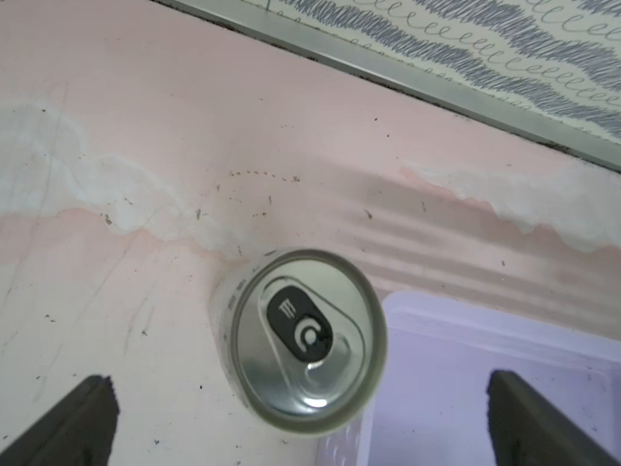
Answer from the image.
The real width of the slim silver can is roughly 5.5 centimetres.
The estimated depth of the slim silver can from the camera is 12.9 centimetres.
